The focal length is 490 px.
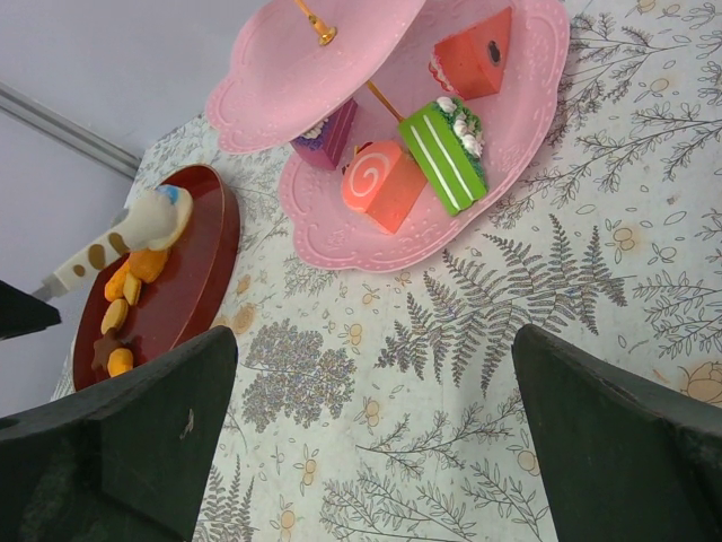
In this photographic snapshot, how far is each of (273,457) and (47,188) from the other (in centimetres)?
65.5

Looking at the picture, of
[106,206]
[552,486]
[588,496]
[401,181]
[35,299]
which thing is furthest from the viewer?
[106,206]

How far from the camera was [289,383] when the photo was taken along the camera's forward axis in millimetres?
371

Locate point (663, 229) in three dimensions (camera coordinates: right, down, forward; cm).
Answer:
(15.0, -2.0, 23.6)

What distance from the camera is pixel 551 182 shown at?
0.290 m

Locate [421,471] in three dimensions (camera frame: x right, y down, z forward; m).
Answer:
(0.034, 0.112, 0.270)

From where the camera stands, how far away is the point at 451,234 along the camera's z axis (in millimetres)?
296

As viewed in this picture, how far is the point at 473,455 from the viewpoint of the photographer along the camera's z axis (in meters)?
0.255

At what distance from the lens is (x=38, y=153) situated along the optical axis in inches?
30.34

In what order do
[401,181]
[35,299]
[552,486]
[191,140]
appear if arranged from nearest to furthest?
[552,486] < [401,181] < [35,299] < [191,140]

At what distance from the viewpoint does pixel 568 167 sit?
0.938ft

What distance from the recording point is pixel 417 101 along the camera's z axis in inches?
15.64

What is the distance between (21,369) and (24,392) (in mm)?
32

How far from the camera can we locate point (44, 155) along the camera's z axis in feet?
2.551

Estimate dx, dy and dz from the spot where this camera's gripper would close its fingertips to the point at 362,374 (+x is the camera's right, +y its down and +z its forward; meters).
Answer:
(-0.003, 0.049, 0.179)

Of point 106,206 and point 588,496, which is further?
point 106,206

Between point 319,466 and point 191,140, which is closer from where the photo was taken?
point 319,466

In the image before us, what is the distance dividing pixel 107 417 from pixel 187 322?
0.397 metres

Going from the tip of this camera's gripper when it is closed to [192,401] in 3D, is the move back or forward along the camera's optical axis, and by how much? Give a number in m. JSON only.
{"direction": "back", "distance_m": 0.033}

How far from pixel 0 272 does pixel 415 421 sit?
695 mm

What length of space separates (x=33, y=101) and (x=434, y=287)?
0.755m

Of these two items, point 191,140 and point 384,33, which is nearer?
point 384,33

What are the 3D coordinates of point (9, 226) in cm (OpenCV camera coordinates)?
(-51.3, -6.5, 72.4)

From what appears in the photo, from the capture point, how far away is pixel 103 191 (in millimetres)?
836

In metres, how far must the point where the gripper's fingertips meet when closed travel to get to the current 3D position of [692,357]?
0.153

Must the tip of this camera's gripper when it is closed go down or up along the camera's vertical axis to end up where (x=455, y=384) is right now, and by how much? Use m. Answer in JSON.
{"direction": "down", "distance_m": 0.045}

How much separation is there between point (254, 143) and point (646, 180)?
0.224m
